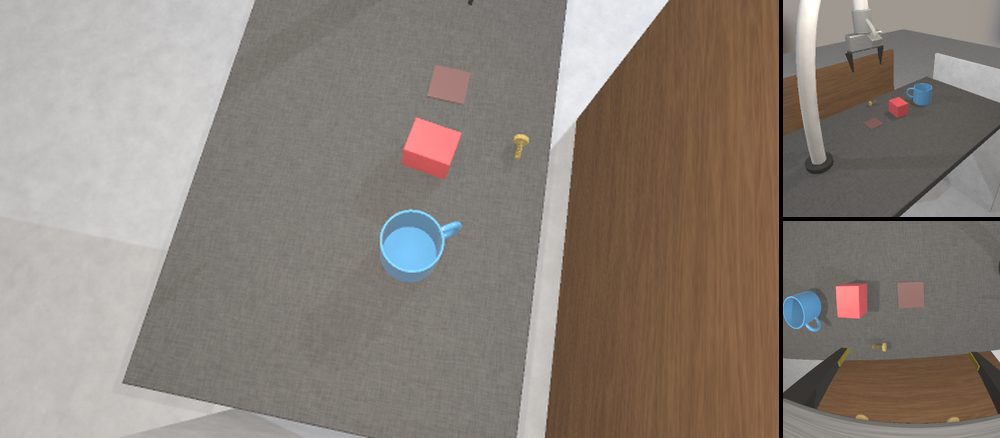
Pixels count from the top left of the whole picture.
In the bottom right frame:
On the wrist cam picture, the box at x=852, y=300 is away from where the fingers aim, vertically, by 0.9 centimeters up.
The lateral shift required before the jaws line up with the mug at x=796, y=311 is 34.2 centimeters left.
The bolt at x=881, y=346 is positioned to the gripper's left.
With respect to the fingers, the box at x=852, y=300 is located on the left.
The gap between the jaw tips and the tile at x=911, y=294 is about 24.8 centimeters.
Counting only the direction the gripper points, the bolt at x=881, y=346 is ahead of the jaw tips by 23.6 centimeters.
